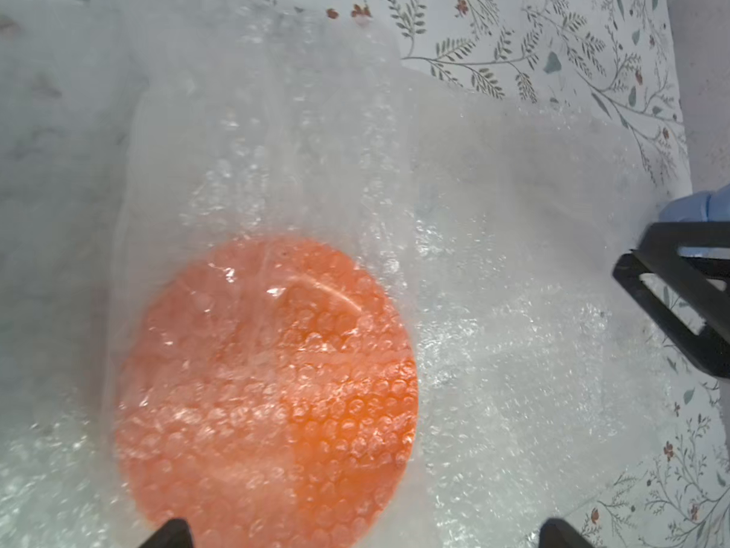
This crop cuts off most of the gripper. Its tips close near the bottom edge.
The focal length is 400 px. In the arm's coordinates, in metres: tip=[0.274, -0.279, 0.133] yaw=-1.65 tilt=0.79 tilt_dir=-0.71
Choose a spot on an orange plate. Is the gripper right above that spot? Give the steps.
Orange plate: at (265, 410)
Spot straight below the gripper: (254, 458)
Error right in the image ~ 0.004 m
Error up in the image ~ 0.020 m
Image right, in the arm's axes = (cos(yaw), sin(yaw)) = (cos(-1.65), sin(-1.65)) = (-0.079, -0.997)
Image up, in the arm's axes = (-sin(yaw), cos(yaw)) = (0.997, -0.079)
Move = error right * image right + error up * image up = 0.004 * (-0.079, -0.997) + 0.020 * (0.997, -0.079) = (0.020, -0.006) m
New position = tip + move = (0.274, -0.279) + (0.020, -0.006) = (0.294, -0.285) m
Distance to move = sqrt(0.020**2 + (-0.006)**2) = 0.021 m
Lined up (within 0.02 m)? 0.021 >= 0.02, so no
